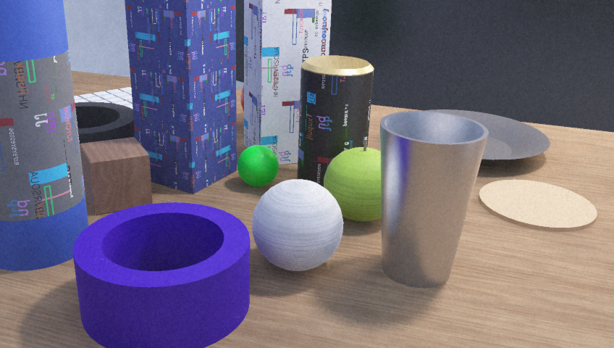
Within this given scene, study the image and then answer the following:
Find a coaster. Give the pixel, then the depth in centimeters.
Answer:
[537, 205], 55.7 centimeters

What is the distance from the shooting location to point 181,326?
34.7 cm

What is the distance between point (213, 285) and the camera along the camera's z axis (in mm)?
349

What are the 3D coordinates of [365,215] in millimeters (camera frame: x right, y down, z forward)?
(48, 35, 499)

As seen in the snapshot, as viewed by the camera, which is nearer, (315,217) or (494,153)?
(315,217)

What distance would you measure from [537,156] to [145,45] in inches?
17.62

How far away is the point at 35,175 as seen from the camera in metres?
0.41

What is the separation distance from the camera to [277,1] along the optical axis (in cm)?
56.9

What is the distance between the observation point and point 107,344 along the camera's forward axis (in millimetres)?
355

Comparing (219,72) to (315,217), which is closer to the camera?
(315,217)

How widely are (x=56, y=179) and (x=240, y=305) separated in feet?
0.52

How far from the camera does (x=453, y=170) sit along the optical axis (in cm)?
38.6

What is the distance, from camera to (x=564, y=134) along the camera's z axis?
771 millimetres

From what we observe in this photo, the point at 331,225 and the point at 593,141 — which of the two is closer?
the point at 331,225

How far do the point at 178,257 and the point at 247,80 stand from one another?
0.877 ft

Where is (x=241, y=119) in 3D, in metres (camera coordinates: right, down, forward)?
(-0.084, -0.069, 0.774)

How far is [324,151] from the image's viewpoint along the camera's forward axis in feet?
1.78

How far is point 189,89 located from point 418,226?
0.24 metres

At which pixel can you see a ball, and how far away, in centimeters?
(258, 165), 55.8 centimeters
